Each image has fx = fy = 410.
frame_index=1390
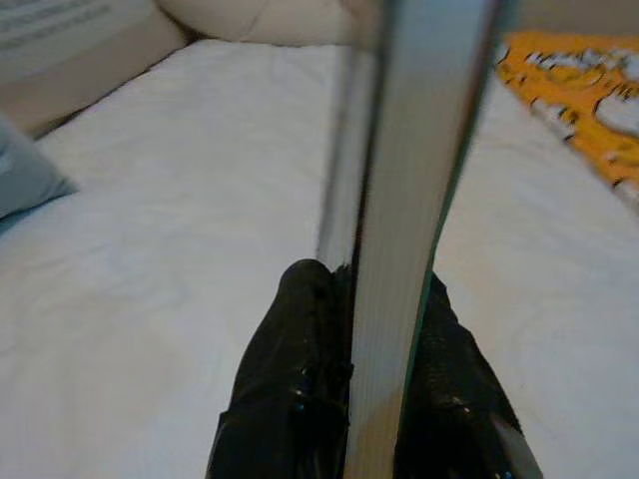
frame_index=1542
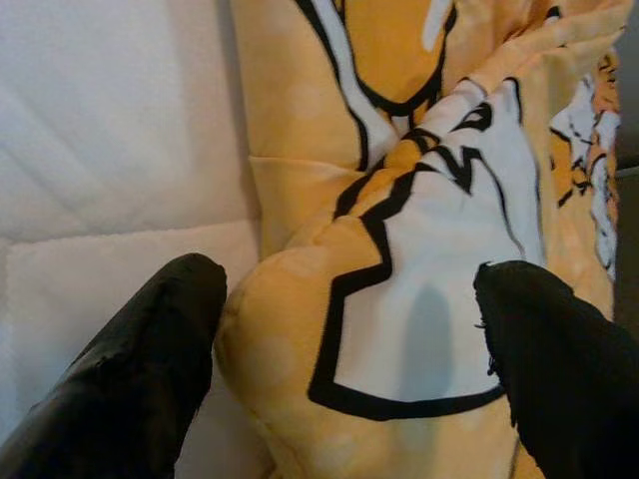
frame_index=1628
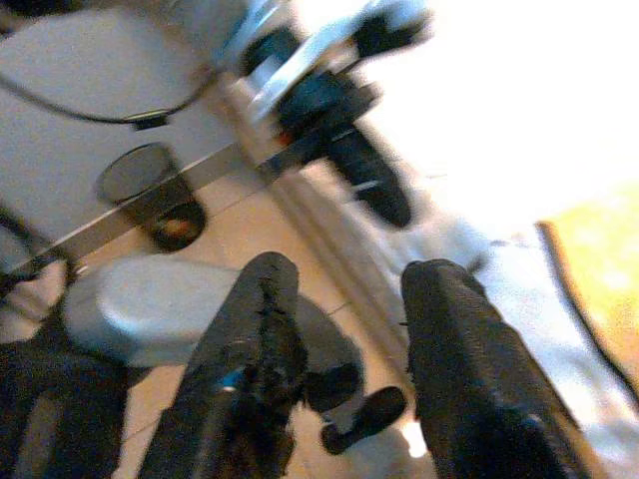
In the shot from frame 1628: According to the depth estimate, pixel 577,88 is 0.329 meters from the camera.
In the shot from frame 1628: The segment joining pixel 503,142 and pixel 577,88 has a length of 0.075 meters.
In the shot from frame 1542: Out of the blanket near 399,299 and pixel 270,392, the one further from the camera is the blanket near 399,299.
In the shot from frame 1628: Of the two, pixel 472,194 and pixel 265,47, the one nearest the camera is pixel 265,47.
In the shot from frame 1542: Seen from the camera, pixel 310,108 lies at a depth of 0.136 meters.
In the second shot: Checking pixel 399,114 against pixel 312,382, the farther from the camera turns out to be pixel 399,114.
